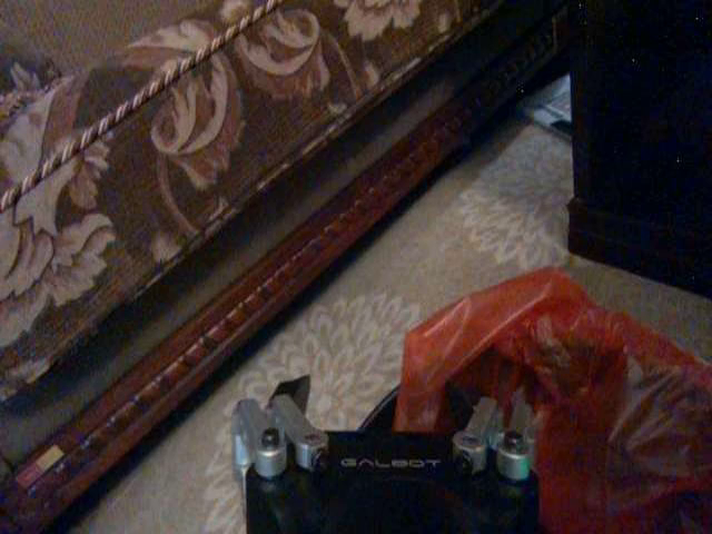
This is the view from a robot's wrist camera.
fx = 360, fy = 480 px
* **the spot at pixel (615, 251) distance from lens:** 57.5 centimeters.
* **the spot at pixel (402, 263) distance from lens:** 81.3 centimeters.
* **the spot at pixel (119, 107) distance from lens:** 46.9 centimeters.
